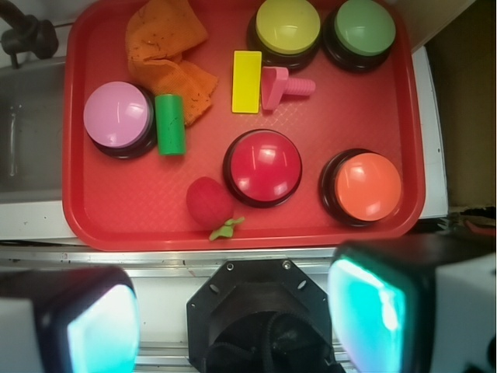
How far would I have to move to get from the red tray near x=78, y=155 to the orange button near x=366, y=186 in a straight line? Use a full sentence.
Answer:
The actual distance between the red tray and the orange button near x=366, y=186 is close to 315mm.
Could you tell me whether the glossy red button near x=263, y=167 would fit into a gap 40mm wide?
Answer:
no
How far are the glossy red button near x=263, y=167 and the fuzzy red plush strawberry near x=208, y=203 from each other? Use a full sentence.
Answer:
The actual distance between the glossy red button near x=263, y=167 and the fuzzy red plush strawberry is close to 66mm.
